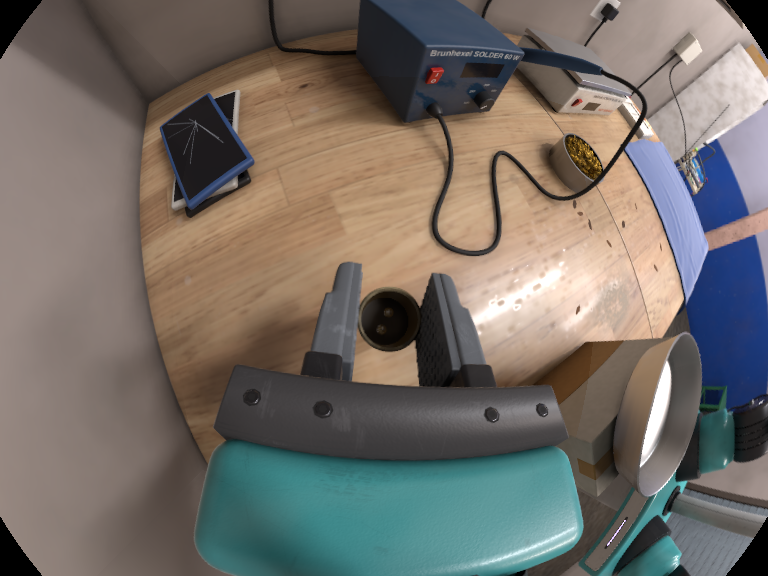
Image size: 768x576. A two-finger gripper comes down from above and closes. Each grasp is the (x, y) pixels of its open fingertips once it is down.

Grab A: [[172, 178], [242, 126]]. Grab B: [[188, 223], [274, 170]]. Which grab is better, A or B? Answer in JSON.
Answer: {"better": "A", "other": "off_balance"}

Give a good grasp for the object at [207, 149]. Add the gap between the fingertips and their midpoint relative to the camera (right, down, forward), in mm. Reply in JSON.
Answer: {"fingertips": [[170, 178], [244, 126]], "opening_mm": 87, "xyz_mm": [-168, -129, 193]}

